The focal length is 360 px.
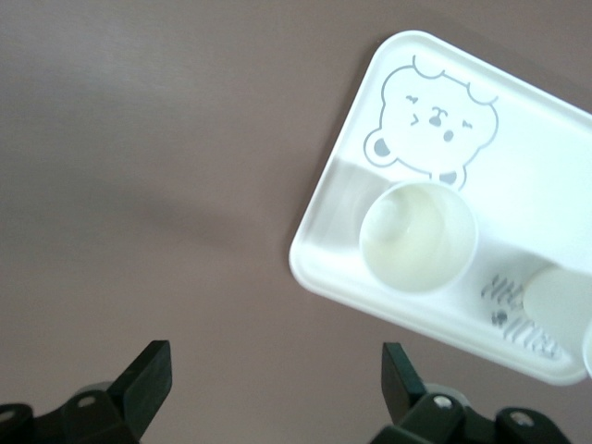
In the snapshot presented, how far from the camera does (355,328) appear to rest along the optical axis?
328 mm

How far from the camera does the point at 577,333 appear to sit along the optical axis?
25.9 centimetres

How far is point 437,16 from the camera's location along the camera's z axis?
0.276 meters

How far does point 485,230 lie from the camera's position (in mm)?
309

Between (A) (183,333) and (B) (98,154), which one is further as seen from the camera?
(A) (183,333)

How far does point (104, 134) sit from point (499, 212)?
0.335 metres

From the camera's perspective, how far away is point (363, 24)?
0.902 feet

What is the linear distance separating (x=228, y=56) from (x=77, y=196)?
0.168 meters

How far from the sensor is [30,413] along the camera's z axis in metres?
0.100

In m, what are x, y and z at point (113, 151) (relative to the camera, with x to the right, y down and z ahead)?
(-0.150, -0.060, 0.288)

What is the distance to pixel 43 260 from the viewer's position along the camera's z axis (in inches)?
12.00

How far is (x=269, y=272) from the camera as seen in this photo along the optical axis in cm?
31.4

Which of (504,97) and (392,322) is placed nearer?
(504,97)

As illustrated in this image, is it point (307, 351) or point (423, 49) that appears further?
point (307, 351)

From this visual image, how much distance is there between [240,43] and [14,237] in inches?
9.72

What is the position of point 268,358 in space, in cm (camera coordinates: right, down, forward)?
(-2.8, 12.3, 33.1)

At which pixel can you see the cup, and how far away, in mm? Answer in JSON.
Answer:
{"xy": [418, 235], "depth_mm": 305}

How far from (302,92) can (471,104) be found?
0.136 metres
